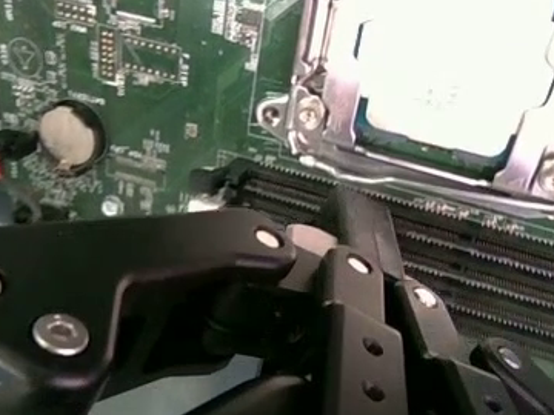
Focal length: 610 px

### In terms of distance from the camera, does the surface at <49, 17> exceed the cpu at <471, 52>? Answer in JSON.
{"result": true}

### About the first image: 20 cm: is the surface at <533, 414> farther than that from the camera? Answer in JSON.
{"result": false}

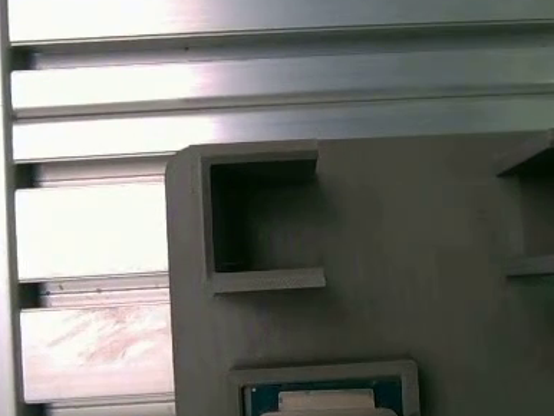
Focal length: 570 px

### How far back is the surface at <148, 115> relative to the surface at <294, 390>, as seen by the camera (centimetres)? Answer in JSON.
{"result_cm": 3.1}

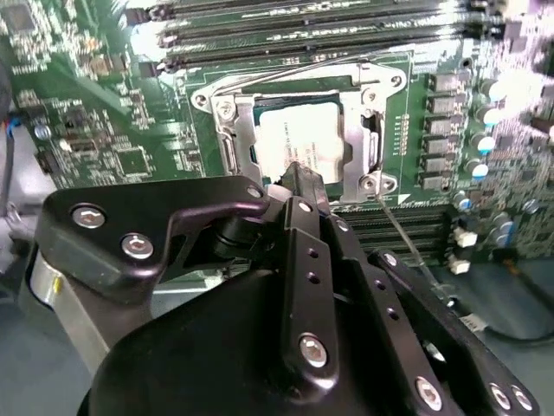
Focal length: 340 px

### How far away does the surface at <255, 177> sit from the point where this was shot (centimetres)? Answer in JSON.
{"result_cm": 18.5}

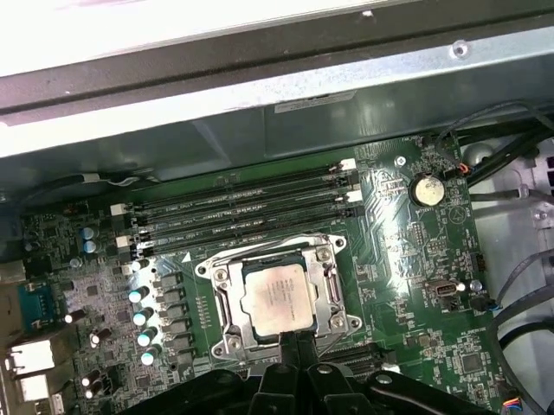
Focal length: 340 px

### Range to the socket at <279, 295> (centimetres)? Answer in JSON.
{"result_cm": 22.7}

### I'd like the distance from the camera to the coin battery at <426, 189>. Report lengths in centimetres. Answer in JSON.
{"result_cm": 23.2}

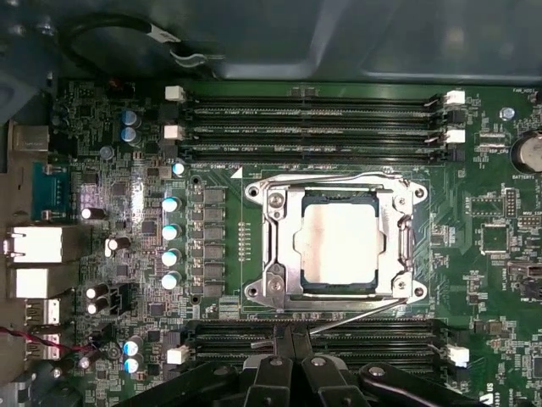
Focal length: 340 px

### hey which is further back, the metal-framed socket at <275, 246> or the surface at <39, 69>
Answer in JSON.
{"result": "metal-framed socket at <275, 246>"}

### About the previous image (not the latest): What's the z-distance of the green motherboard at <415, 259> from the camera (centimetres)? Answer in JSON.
{"result_cm": 23.8}

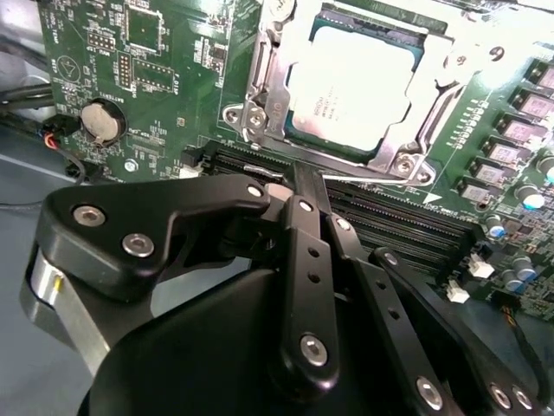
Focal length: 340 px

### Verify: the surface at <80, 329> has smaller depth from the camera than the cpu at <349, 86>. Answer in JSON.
{"result": true}

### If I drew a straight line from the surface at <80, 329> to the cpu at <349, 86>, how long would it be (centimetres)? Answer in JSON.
{"result_cm": 12.2}

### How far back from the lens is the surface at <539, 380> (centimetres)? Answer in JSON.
{"result_cm": 16.0}

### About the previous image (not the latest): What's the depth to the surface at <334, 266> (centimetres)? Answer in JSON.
{"result_cm": 18.4}

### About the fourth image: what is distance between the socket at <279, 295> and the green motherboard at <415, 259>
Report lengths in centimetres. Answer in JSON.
{"result_cm": 9.8}

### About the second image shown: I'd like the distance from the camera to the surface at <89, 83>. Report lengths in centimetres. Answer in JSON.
{"result_cm": 19.9}

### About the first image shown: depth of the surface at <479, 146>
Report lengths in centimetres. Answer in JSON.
{"result_cm": 16.4}

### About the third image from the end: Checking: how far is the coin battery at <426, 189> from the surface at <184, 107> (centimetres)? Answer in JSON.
{"result_cm": 19.4}

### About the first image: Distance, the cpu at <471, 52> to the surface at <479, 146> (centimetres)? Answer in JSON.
{"result_cm": 2.5}

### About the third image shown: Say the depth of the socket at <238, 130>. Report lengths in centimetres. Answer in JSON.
{"result_cm": 17.1}

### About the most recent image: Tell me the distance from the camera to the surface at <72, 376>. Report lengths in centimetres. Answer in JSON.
{"result_cm": 12.3}

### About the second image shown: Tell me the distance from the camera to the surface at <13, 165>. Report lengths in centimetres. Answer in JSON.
{"result_cm": 19.6}

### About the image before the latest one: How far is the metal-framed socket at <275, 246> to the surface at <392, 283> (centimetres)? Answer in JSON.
{"result_cm": 6.8}

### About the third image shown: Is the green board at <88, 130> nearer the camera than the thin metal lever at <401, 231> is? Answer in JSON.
{"result": true}

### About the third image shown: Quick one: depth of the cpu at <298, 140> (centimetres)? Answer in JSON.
{"result_cm": 17.2}

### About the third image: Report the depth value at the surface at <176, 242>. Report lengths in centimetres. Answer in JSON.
{"result_cm": 9.8}

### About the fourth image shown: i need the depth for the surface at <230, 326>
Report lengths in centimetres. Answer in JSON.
{"result_cm": 23.0}

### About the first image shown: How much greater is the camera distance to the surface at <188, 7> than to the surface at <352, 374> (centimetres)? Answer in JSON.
{"result_cm": 9.9}

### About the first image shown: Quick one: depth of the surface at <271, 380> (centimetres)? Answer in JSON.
{"result_cm": 8.8}

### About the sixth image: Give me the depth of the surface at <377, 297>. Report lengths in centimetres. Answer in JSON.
{"result_cm": 9.0}

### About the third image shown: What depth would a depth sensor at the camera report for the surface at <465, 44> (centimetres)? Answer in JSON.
{"result_cm": 15.4}

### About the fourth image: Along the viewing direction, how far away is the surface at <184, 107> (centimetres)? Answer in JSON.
{"result_cm": 8.4}

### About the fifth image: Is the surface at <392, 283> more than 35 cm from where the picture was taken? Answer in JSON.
{"result": false}

